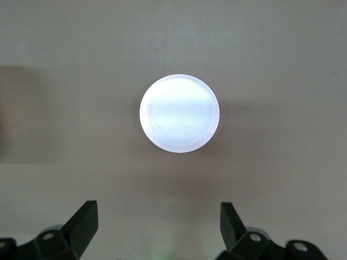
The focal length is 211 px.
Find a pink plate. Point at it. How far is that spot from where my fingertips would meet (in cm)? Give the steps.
Where the fingertips would meet: pixel (161, 207), depth ≈ 16.4 cm
Pink plate: pixel (179, 113), depth ≈ 49.6 cm
Forward = object depth - fingertip depth = 49.6 - 16.4 = 33.2 cm
Right of the fingertips ≈ 2.2 cm
Down from the fingertips ≈ -9.9 cm
Distance = √(forward² + right² + down²) = √(33.2² + 2.2² + (-9.9)²) = 34.7 cm
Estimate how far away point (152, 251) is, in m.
0.624
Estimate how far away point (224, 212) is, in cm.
13.8
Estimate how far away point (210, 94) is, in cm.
46.9
